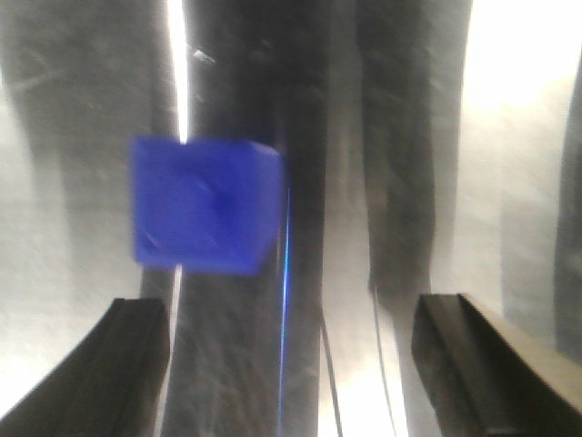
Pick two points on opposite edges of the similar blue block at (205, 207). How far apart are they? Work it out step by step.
True size ~ 4.7 cm
Endpoints: (204, 271), (208, 139)
Size in pixels = sqrt((208 - 204)**2 + (271 - 139)**2) = 132 px
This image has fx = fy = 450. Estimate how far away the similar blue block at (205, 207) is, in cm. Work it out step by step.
Distance = focal length * true size / size in pixels = 450 * 4.7 / 132 = 16.0 cm
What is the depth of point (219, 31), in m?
0.223
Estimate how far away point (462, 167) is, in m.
0.220
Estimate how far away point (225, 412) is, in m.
0.238
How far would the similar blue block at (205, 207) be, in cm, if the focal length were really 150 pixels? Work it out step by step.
Distance = focal length * true size / size in pixels = 150 * 4.7 / 132 = 5.3 cm
